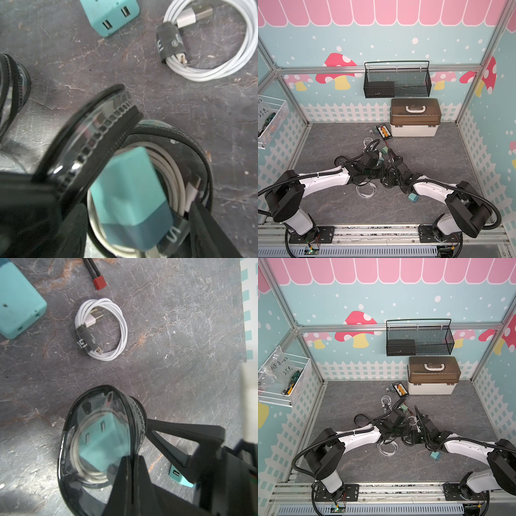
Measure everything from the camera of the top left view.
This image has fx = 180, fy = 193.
Query: Please report the distance between the lens and the plug adapter seen at (107, 2). (Unit: inches) Round it.
Result: 5 in
Query: Does the camera see the pouch seen at (84, 137) from a shorter distance than the surface at (249, 117)? Yes or no?
Result: yes
Query: distance from camera to the surface at (31, 25) (inches)? Round it.
Result: 8 in
Query: For the log: distance between the pouch seen at (84, 137) and the plug adapter seen at (107, 2) (inches)? Round it.
Result: 5 in
Query: Who's closer to the camera, the surface at (148, 98) or the surface at (163, 44)?
Result: the surface at (163, 44)
Query: Can you tell how far the surface at (174, 112) is from the camera (inches)? Round it.
Result: 6 in
